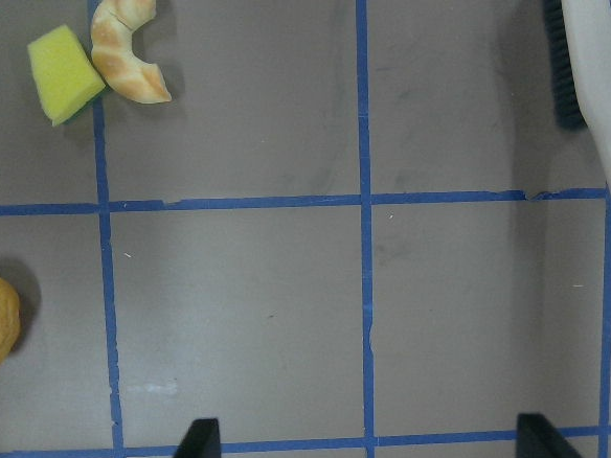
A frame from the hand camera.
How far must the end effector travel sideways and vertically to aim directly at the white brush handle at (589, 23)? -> right: 20.7 centimetres, up: 22.7 centimetres
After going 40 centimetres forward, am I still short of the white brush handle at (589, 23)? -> no
